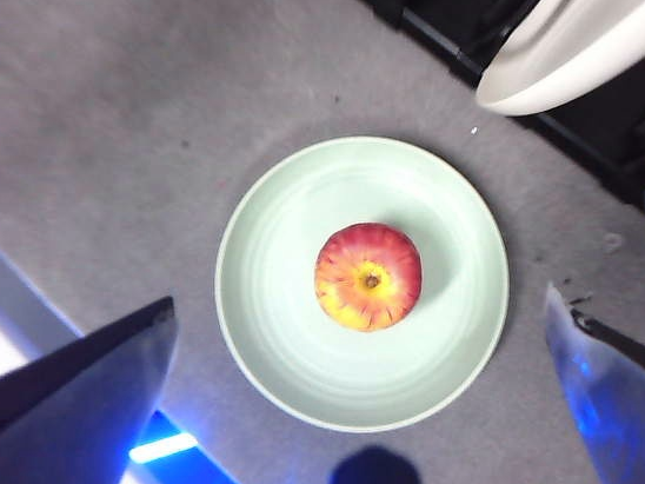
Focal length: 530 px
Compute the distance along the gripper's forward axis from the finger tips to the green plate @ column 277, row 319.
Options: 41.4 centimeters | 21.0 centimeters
21.0 centimeters
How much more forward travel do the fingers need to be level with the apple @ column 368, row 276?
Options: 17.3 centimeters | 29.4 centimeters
17.3 centimeters
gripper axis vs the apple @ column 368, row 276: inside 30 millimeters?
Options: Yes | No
No
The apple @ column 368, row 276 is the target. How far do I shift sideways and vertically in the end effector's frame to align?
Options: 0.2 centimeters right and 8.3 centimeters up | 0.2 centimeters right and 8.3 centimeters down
0.2 centimeters right and 8.3 centimeters down
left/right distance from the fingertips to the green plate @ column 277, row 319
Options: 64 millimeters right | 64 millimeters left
64 millimeters left
